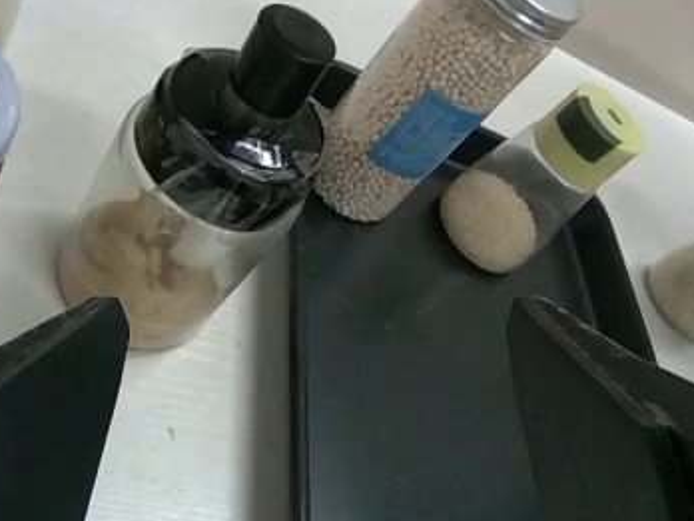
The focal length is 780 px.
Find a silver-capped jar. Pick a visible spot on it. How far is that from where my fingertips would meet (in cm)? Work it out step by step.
Where the fingertips would meet: pixel (313, 315), depth ≈ 14.9 cm
Silver-capped jar: pixel (505, 2), depth ≈ 31.5 cm
Ahead = object depth − fingertip depth = 31.5 − 14.9 = 16.6 cm
Right of the fingertips ≈ 7.2 cm
Down from the fingertips ≈ -10.8 cm
Total distance = √(ahead² + right² + down²) = √(16.6² + 7.2² + (-10.8)²) = 21.1 cm
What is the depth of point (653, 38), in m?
0.719
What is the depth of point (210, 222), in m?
0.238
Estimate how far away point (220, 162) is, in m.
0.226
